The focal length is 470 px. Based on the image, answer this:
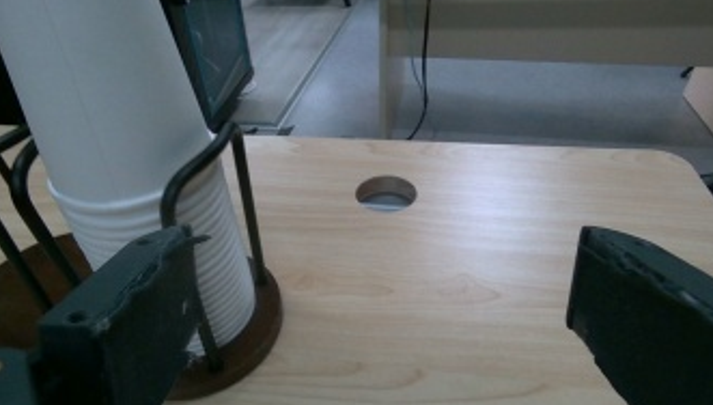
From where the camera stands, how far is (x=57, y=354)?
6.0 centimetres

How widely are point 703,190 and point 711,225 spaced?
0.04 meters

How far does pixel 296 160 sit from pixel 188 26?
49.79 inches

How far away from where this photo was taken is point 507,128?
1785 mm

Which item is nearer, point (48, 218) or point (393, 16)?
point (48, 218)

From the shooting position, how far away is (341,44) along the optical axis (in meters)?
2.57

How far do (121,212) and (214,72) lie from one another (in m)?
1.72

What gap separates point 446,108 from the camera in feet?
6.33

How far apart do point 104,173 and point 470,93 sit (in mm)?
1983

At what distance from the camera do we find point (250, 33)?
2.79 m

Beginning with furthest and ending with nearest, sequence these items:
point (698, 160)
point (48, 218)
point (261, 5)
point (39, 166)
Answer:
1. point (261, 5)
2. point (698, 160)
3. point (39, 166)
4. point (48, 218)

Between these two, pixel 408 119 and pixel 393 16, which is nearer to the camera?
pixel 393 16

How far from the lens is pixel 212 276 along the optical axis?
23.1cm

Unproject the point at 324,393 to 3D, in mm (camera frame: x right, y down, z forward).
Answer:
(-17, 102, 244)

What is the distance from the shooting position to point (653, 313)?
72 millimetres

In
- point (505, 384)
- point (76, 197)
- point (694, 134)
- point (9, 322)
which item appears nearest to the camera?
point (76, 197)

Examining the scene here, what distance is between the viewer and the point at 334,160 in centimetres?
42.6

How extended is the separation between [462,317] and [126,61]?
0.723 feet

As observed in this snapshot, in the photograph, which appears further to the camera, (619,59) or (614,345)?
(619,59)

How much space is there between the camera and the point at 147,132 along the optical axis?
0.18m

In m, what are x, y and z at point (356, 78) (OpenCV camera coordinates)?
(-0.002, -0.574, 2.206)

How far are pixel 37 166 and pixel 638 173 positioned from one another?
54.0cm

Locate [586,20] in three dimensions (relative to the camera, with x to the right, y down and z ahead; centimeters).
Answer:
(64.4, -50.8, 134.2)
